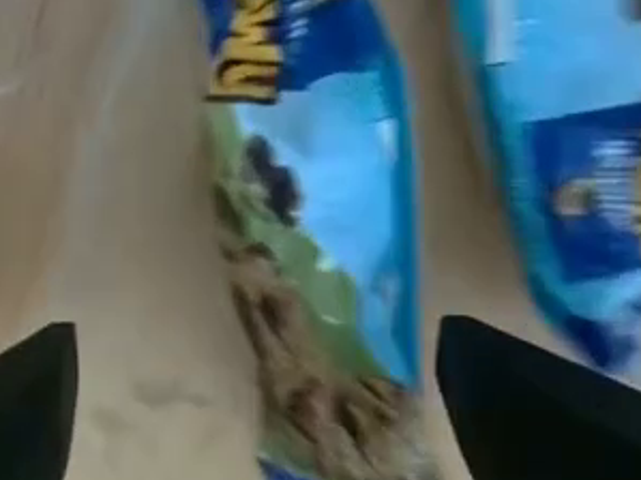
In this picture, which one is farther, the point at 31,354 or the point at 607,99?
the point at 607,99

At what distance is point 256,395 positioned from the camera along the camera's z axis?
13.4 centimetres

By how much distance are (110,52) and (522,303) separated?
0.307 feet

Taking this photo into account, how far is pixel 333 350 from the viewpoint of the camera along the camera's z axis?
10.8cm

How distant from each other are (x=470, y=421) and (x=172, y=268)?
0.056 meters

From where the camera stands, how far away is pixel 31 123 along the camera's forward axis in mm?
111

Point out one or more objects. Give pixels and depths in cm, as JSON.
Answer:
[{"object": "granola bars", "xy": [324, 234], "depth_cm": 10.3}]

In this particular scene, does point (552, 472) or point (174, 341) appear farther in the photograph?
point (174, 341)

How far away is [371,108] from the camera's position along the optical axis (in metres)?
0.100

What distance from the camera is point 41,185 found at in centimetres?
11.4

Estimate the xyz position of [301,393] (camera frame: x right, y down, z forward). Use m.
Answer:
(-0.004, 0.024, 0.113)

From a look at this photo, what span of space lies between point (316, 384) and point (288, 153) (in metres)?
0.037

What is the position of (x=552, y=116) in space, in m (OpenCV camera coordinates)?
(0.032, -0.018, 0.107)

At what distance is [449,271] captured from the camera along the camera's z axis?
0.142 metres

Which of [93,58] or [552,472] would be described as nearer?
[552,472]

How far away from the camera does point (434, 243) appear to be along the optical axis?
13.9cm

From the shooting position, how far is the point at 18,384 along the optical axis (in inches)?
3.00

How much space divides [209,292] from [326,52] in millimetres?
52
